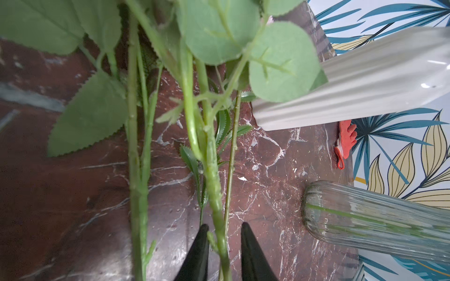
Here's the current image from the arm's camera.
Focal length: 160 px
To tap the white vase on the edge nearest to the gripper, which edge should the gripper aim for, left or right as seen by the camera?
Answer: left
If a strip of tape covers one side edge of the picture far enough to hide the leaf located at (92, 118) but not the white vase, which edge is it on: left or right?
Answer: left
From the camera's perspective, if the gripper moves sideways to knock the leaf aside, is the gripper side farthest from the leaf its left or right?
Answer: right
